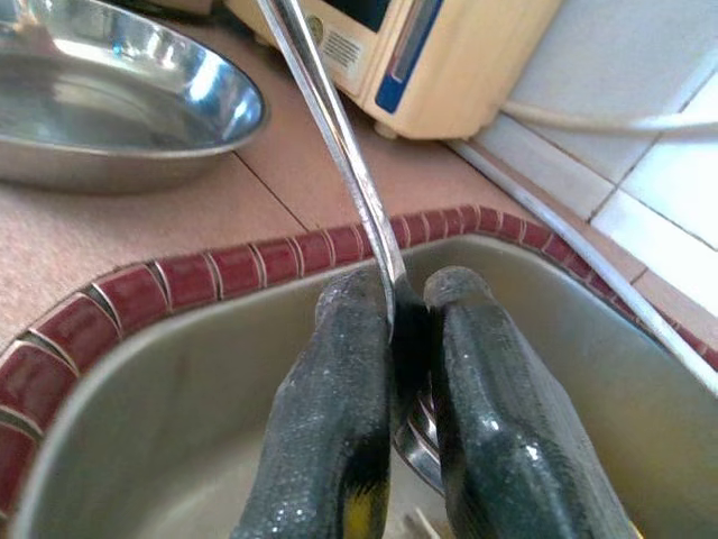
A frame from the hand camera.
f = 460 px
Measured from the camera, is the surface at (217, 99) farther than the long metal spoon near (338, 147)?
Yes.
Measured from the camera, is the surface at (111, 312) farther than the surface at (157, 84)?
No.
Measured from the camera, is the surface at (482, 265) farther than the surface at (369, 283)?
Yes.
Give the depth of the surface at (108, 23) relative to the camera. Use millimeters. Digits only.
238
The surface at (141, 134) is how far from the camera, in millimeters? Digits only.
215
